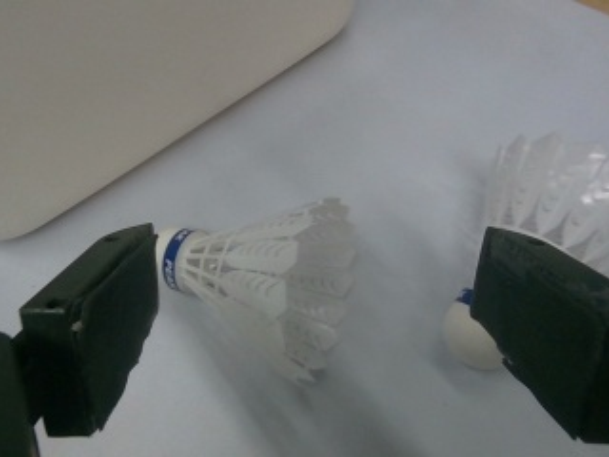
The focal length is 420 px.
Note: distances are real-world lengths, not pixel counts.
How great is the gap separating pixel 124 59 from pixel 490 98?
0.182 metres

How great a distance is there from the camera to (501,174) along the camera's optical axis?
159 mm

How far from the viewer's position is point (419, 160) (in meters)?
0.207

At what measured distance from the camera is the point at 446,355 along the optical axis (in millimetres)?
164

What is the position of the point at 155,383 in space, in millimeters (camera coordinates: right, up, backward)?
(-58, -60, -156)

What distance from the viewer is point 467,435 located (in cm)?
15.1

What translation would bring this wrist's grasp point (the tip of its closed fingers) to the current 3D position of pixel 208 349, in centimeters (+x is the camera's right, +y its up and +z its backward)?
(-3.9, -4.2, -5.0)

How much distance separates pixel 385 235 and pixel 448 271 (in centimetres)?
3.0

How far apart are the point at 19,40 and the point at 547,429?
217mm

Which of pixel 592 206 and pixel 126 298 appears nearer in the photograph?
pixel 126 298

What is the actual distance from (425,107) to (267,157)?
0.088 metres

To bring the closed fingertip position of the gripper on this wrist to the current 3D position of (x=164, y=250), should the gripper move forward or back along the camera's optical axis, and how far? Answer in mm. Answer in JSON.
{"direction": "forward", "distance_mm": 42}

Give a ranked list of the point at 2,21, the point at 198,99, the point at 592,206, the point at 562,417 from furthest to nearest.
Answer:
1. the point at 198,99
2. the point at 592,206
3. the point at 2,21
4. the point at 562,417

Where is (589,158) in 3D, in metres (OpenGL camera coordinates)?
(0.089, 0.022, -0.137)

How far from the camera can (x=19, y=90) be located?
12.8cm

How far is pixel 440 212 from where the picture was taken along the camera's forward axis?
19.3cm

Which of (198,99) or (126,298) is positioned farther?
(198,99)

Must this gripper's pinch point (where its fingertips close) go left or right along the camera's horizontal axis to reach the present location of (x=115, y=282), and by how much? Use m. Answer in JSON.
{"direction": "left", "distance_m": 0.034}

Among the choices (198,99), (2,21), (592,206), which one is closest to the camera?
(2,21)

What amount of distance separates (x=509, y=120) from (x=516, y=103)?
0.044ft

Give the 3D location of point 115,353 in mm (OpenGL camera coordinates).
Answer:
(-34, -22, -72)

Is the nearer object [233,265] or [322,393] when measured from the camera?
[233,265]

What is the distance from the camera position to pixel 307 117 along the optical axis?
21.9cm

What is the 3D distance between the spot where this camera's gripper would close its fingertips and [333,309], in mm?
64

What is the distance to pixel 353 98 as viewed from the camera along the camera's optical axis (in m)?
0.225

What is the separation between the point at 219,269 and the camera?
0.454 ft

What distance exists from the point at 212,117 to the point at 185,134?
0.018 metres
